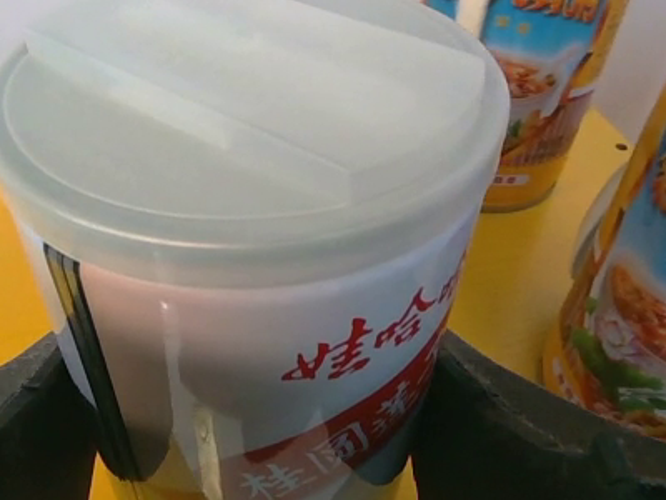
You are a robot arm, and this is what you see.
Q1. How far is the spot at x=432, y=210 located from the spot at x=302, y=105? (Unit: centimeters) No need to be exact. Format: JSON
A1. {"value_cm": 2}

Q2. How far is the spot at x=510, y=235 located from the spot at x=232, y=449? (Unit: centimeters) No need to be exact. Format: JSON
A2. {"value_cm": 18}

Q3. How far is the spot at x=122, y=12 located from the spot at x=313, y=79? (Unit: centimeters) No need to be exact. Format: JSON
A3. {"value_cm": 3}

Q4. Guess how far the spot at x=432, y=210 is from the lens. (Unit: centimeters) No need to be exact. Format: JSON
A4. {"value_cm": 7}

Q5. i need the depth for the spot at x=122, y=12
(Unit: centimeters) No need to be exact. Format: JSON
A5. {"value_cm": 9}

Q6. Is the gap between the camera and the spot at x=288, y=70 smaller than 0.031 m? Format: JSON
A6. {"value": false}

